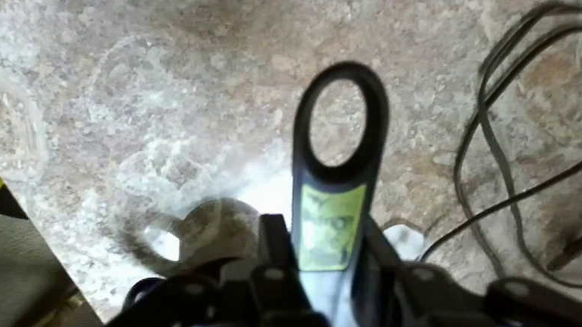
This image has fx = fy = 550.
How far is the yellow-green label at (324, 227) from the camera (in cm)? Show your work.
Real span: about 1.5 cm
Opposite edges: (300, 227), (355, 228)
Apparent span = sqrt((355 - 300)^2 + (228 - 227)^2) = 55 px
Depth = focal length * real span / apparent span = 550 * 1.5 / 55 = 15.0 cm
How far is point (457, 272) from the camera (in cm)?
40.4
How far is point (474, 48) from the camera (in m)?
0.334
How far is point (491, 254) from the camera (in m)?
0.393
